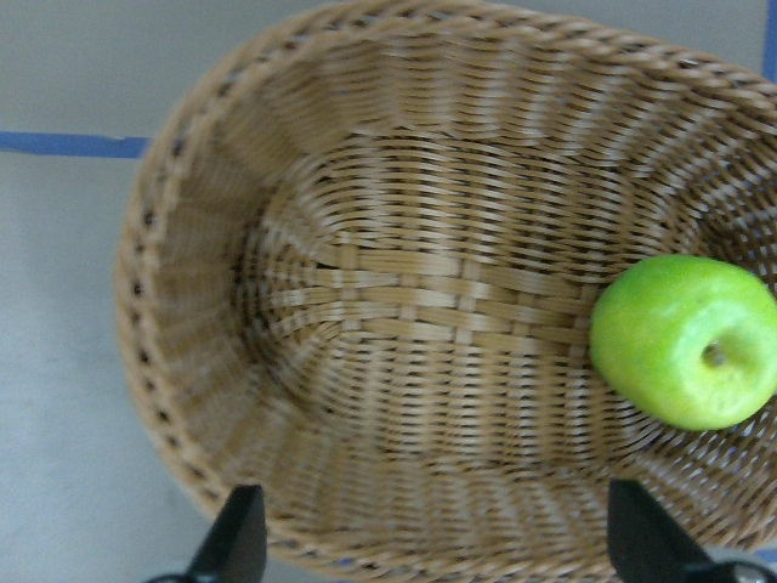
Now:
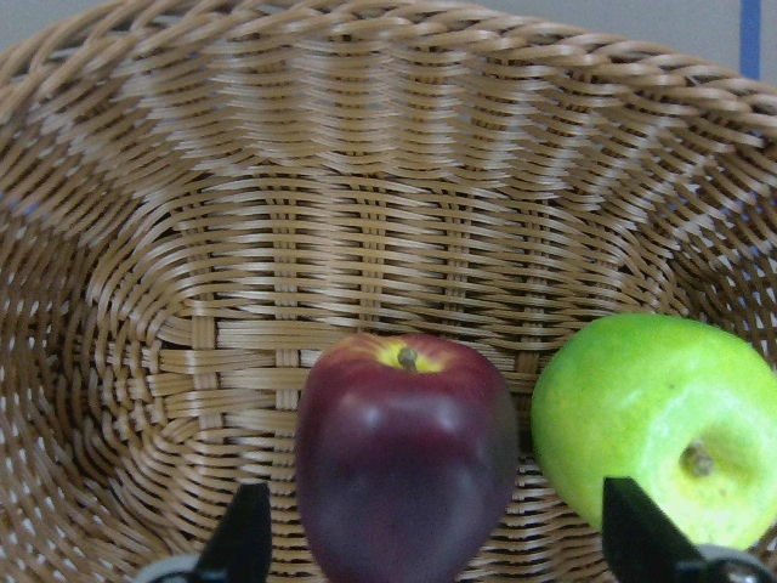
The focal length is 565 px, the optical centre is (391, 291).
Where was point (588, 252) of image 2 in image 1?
[636, 209]
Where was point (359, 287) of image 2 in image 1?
[465, 228]
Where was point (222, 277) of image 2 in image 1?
[363, 215]
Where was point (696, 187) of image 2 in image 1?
[726, 163]
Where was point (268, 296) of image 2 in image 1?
[397, 232]
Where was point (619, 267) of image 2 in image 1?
[660, 223]
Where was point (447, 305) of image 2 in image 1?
[530, 245]
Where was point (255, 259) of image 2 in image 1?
[388, 202]
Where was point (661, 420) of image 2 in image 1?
[694, 328]
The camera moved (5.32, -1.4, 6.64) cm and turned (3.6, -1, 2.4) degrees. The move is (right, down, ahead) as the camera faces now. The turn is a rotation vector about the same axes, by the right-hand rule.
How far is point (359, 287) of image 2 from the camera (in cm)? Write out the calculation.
Match in image 1: (465, 228)
Lens distortion: small
With the camera's turn undone = (465, 228) rotated by (-3.6, 1, -2.4) degrees = (473, 260)
Parallax in x = 473 - 359 = 114 px
Pixels from centre = 473 - 391 = 82 px
Depth = (focal length · move right - pixels from centre · move ahead) / parallax = (565 · 5.32 - 82 · 6.64) / 114 = (3005.8 - 544.48) / 114 = 2461.32 / 114 = 21.6 cm
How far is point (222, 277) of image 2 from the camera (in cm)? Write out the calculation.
Match in image 1: (363, 215)
Lens distortion: small
With the camera's turn undone = (363, 215) rotated by (-3.6, 1, -2.4) degrees = (371, 252)
Parallax in x = 371 - 222 = 149 px
Pixels from centre = 371 - 391 = -20 px
Depth = (focal length · move right - pixels from centre · move ahead) / parallax = (565 · 5.32 - (-20) · 6.64) / 149 = (3005.8 - (-132.8)) / 149 = 3138.6 / 149 = 21.1 cm
